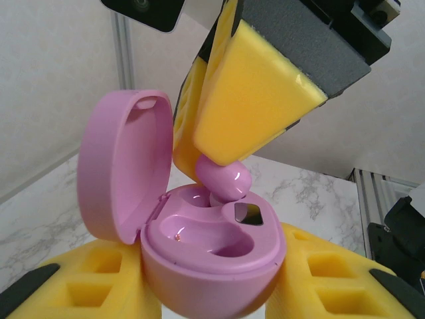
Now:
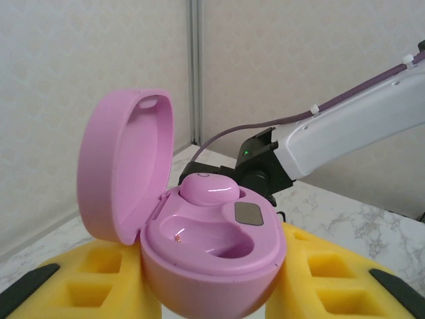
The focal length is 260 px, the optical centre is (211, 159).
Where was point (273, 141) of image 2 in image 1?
moved
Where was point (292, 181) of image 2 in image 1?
moved
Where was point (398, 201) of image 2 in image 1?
[331, 164]
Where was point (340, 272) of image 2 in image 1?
on the gripper
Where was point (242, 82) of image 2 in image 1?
[176, 49]
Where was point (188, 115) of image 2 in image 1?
[118, 88]
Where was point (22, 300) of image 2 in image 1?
on the gripper
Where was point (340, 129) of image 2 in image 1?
hidden
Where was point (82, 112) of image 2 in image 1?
out of view
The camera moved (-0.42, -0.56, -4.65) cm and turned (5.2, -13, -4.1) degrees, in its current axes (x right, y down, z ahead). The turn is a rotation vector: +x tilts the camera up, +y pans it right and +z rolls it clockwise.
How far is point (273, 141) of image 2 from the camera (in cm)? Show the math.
In image 1: it moved, so can't triangulate
Depth ≈ 31.1 cm
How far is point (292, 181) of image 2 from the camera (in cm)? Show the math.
In image 1: it moved, so can't triangulate
Depth ≈ 31.4 cm
